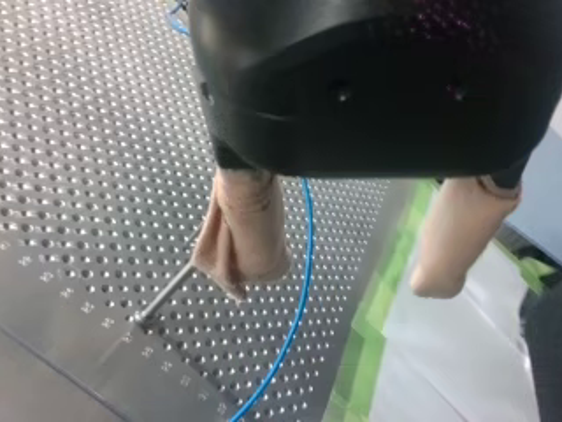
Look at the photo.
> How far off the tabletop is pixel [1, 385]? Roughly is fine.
0 millimetres
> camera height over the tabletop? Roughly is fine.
407 millimetres
